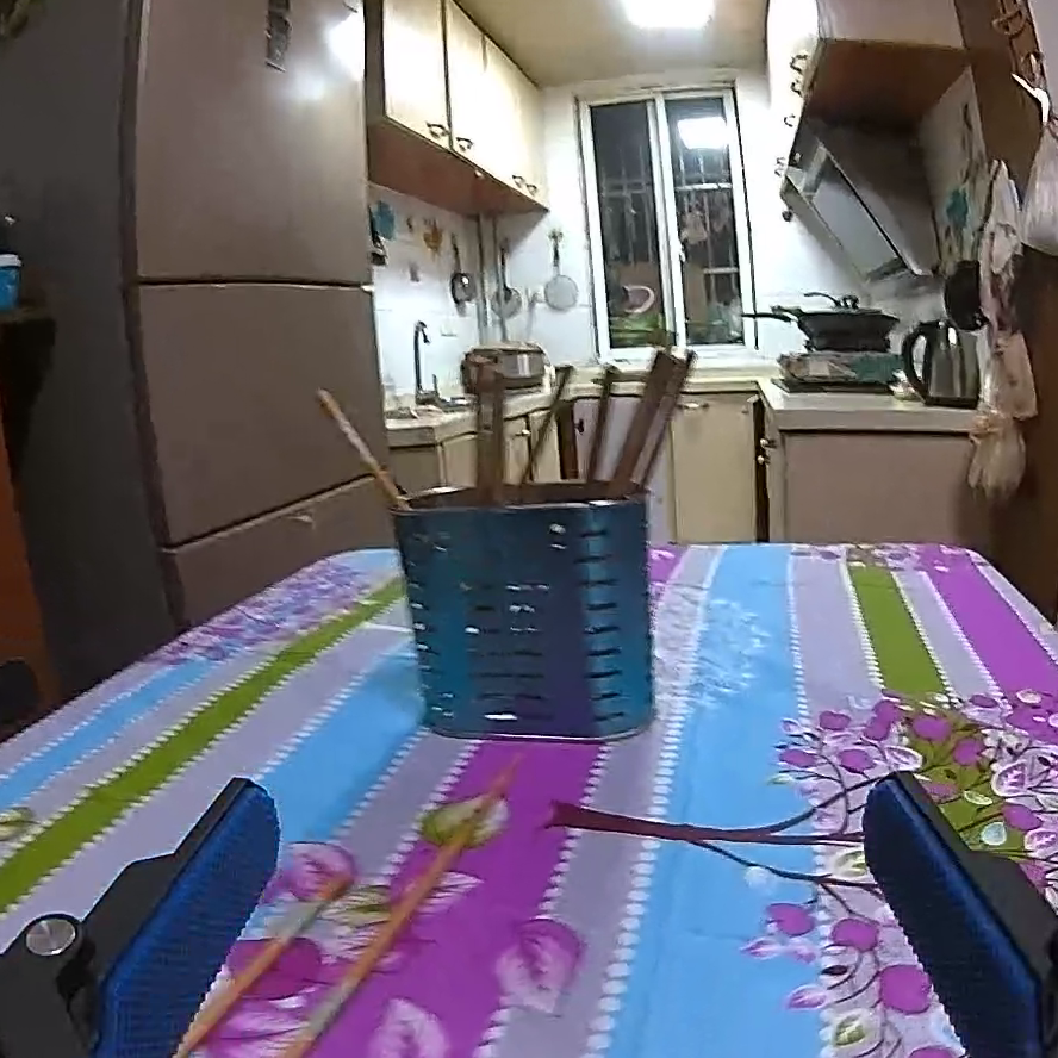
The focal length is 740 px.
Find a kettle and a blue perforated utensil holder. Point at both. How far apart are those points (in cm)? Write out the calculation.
Kettle: pixel (937, 354), depth ~ 152.0 cm
Blue perforated utensil holder: pixel (526, 601), depth ~ 39.9 cm
Offset in the image plane ~ 103.2 cm
Depth offset = 152.0 - 39.9 = 112.1 cm
Total distance = sqrt(offset in the image plane**2 + depth offset**2) = sqrt(103.2**2 + 112.1**2) = 152.4 cm
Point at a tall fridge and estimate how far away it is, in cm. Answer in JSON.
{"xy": [162, 123], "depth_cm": 73.0}
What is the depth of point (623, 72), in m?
2.940
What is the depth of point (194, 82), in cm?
76.1
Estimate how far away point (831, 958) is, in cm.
23.1
